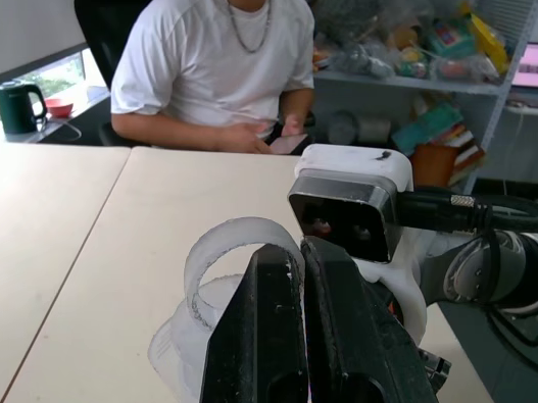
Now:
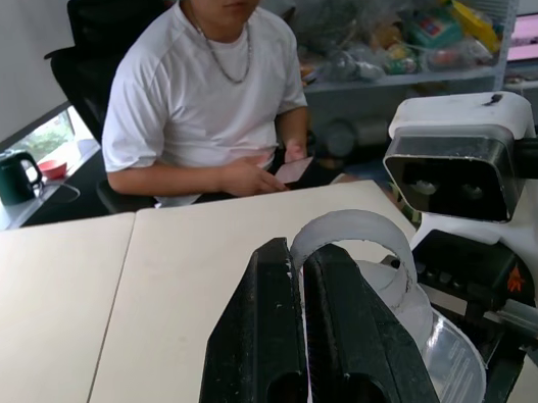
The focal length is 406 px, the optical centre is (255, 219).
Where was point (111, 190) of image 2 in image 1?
[113, 131]
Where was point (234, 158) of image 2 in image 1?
[234, 123]
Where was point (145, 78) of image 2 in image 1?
[164, 29]
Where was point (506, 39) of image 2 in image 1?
[515, 62]
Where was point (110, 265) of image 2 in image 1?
[102, 188]
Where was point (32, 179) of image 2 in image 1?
[36, 112]
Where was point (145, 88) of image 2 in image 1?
[162, 39]
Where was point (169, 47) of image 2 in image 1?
[192, 5]
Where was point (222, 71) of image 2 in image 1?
[238, 38]
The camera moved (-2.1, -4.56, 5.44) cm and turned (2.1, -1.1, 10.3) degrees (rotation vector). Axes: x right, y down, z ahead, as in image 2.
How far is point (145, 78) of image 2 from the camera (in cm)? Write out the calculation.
Match in image 1: (164, 29)
Lens distortion: small
Without the rotation = (164, 29) rotated by (-2.1, 1.1, -10.3) degrees = (143, 66)
Shift in y = 66 - 78 = -12 px
Pixels from centre = 66 - 219 = -153 px
Depth = (focal length × move down - pixels from centre × move ahead) / shift = (406 × (-4.56) - (-153) × 5.44) / (-12) = (-1851.36 - (-832.32)) / (-12) = -1019.04 / (-12) = 84.9 cm
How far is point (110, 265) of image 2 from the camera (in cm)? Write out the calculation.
Match in image 1: (102, 188)
Lens distortion: small
Without the rotation = (102, 188) rotated by (-2.1, 1.1, -10.3) degrees = (109, 230)
Shift in y = 230 - 265 = -35 px
Pixels from centre = 230 - 219 = 11 px
Depth = (focal length × move down - pixels from centre × move ahead) / shift = (406 × (-4.56) - 11 × 5.44) / (-35) = (-1851.36 - 59.84) / (-35) = -1911.2 / (-35) = 54.6 cm
